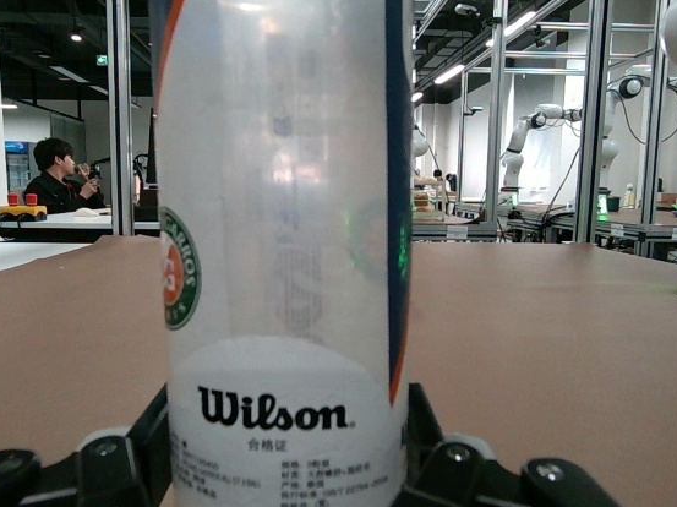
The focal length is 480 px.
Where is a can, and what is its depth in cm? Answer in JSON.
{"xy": [280, 37], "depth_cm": 10.2}
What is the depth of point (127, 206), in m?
1.158
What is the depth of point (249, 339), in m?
0.108
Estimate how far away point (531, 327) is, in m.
0.482
